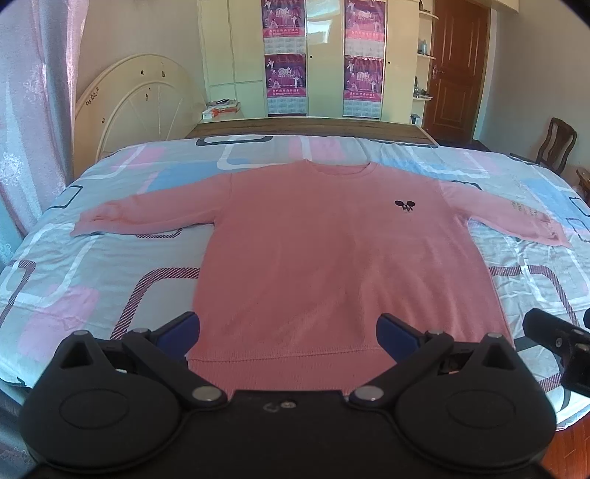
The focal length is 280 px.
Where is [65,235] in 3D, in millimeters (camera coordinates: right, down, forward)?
(-531, -33, 493)

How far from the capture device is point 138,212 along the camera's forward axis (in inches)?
21.55

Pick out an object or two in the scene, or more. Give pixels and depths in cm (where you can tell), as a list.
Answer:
- chair [557,143]
- round headboard [136,106]: 124.3 cm
- wooden board [306,129]: 190.7 cm
- cream wardrobe [313,59]: 214.1 cm
- pink long-sleeved sweater [324,250]: 43.9 cm
- patterned sheet [92,280]: 40.5 cm

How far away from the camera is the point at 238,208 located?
20.86 inches

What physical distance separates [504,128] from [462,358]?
3.688 metres

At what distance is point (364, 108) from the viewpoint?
2456 millimetres

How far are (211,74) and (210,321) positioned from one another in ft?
8.967

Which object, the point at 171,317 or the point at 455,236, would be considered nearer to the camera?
the point at 171,317

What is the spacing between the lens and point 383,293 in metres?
0.368

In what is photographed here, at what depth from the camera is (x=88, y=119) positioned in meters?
0.882

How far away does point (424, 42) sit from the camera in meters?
2.069

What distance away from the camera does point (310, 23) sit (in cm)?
188.6

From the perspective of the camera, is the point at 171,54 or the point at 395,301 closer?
the point at 395,301

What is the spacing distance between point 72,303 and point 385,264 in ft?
1.772

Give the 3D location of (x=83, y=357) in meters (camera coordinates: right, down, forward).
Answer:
(-0.072, 0.038, 0.071)

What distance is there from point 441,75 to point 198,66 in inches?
107.33

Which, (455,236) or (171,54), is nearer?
(455,236)

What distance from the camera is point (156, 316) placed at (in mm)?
356
